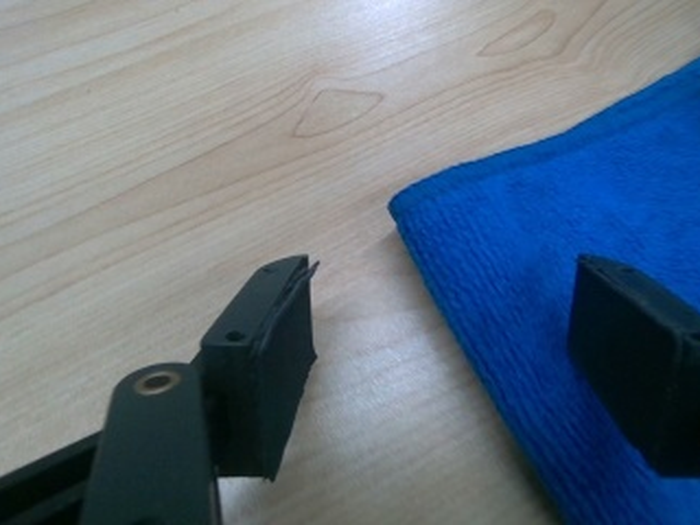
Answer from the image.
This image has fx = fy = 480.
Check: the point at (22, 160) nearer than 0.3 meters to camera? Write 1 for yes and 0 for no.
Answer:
1
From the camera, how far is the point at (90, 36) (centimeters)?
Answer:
16.2 centimeters.
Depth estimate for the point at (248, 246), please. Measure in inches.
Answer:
5.0 inches.
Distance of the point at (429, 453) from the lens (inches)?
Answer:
4.1 inches.
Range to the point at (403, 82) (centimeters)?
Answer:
15.1 centimeters.
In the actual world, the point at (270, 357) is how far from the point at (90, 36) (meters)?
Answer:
0.145 meters.
